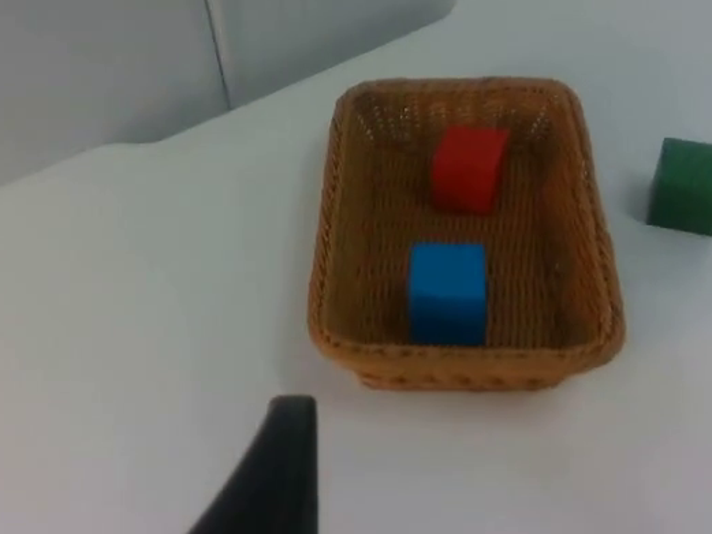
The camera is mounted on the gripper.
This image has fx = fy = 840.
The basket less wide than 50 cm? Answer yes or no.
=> yes
